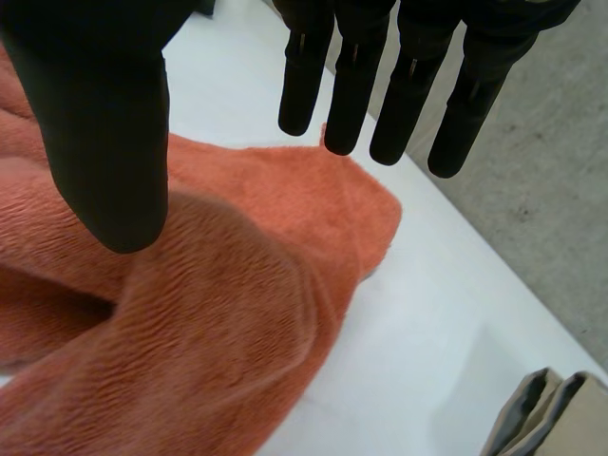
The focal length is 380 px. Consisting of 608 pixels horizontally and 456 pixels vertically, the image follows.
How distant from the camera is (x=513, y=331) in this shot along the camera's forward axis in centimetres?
47.1

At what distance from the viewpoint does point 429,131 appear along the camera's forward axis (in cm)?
67.4

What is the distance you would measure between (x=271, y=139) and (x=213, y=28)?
265mm

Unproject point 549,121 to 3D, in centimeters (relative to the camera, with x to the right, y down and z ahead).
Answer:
(36.9, -15.4, 55.0)

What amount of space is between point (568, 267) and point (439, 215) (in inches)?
8.02

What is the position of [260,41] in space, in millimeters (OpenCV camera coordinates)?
(-73, -336, 681)

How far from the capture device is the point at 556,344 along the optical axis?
518 mm

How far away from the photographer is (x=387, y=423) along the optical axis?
27.5cm

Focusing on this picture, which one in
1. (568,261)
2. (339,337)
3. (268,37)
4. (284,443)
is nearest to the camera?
(284,443)

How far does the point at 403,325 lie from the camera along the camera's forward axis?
1.174ft

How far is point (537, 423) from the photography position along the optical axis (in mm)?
300

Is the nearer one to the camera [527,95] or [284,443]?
[284,443]

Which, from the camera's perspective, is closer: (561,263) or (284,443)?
(284,443)

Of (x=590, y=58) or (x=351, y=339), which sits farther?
(x=590, y=58)

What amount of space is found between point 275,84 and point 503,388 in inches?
20.02

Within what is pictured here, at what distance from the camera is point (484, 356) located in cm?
39.5

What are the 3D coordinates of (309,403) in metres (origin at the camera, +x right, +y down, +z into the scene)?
(0.006, 0.122, 0.255)

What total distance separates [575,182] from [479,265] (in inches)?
7.19

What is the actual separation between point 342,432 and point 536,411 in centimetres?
19.4

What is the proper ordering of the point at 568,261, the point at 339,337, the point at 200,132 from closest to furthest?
1. the point at 339,337
2. the point at 200,132
3. the point at 568,261

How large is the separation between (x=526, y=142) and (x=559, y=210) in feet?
0.38

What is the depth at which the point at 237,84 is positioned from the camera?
0.52 m

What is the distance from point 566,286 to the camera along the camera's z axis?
56.6cm
